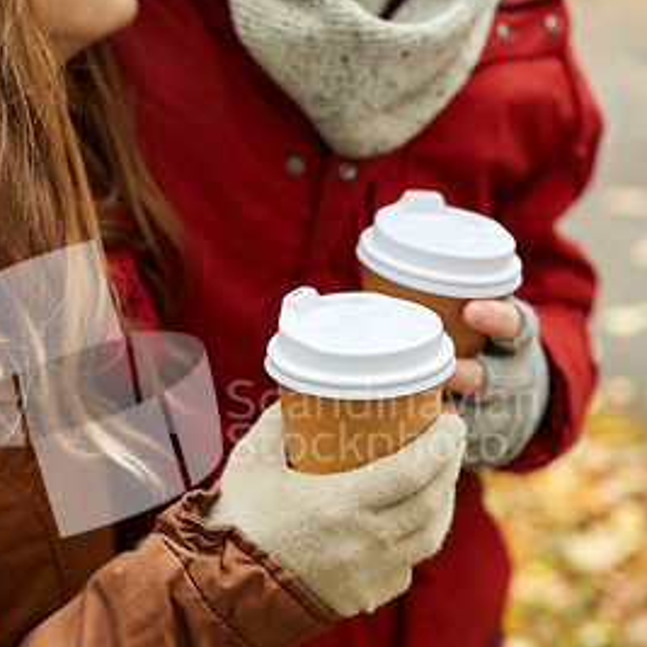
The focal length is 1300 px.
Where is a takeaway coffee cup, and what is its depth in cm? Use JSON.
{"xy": [355, 376], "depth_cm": 63.0}
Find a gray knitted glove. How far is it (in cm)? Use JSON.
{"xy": [345, 512], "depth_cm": 65.5}
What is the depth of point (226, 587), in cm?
66.0
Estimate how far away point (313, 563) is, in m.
0.665
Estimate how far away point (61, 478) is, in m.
0.711
